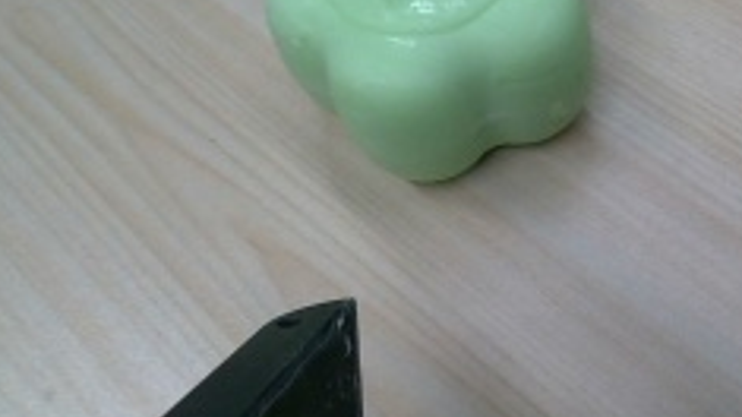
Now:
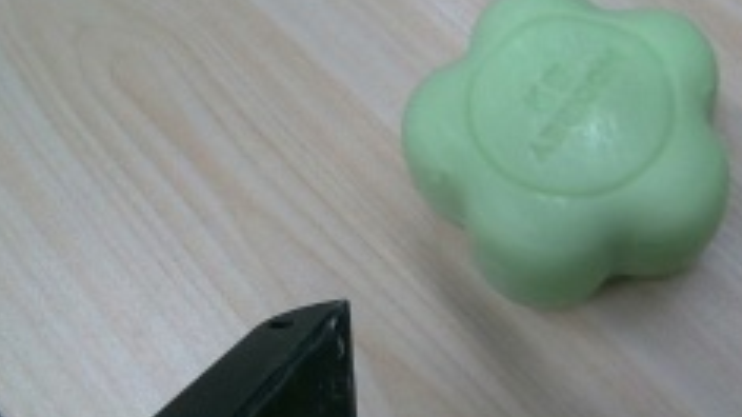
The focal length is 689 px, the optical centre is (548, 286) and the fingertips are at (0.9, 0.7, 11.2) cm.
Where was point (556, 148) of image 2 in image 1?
out of view
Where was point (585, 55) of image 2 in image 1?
out of view
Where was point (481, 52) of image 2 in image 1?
out of view
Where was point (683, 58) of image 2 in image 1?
out of view
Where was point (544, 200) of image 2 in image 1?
[396, 41]
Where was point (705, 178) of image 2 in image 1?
[555, 7]
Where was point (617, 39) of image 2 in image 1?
out of view
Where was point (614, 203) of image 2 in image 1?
[464, 37]
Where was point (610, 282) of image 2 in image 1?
[492, 153]
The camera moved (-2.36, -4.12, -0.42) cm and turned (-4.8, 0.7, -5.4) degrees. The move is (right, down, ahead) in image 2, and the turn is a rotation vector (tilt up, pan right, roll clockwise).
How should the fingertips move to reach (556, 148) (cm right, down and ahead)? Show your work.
In image 1: out of view, so can't triangulate
Estimated depth ≈ 12.5 cm
Right of the camera = (x - centre x) * depth / focal length = (556 - 548) * 12.5 / 689 = 0.1 cm
Down from the camera = (y - centre y) * depth / focal length = (148 - 286) * 12.5 / 689 = -2.5 cm
Offset = (right, down, depth) - fingertips = (0.1, -2.5, 12.5) - (0.9, 0.7, 11.2) = (-0.8, -3.2, 1.3) cm
Between the fingers? no
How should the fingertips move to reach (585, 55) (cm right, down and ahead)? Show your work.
In image 1: out of view, so can't triangulate
Estimated depth ≈ 13.1 cm
Right of the camera = (x - centre x) * depth / focal length = (585 - 548) * 13.1 / 689 = 0.7 cm
Down from the camera = (y - centre y) * depth / focal length = (55 - 286) * 13.1 / 689 = -4.4 cm
Offset = (right, down, depth) - fingertips = (0.7, -4.4, 13.1) - (0.9, 0.7, 11.2) = (-0.2, -5.1, 1.9) cm
Between the fingers? no
